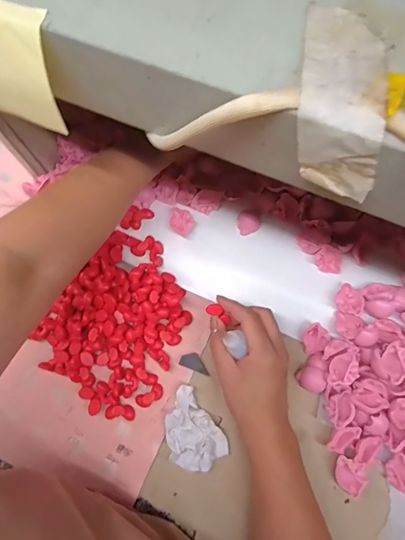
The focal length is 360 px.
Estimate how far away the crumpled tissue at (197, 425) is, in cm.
37.9
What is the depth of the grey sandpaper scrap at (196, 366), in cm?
40.4
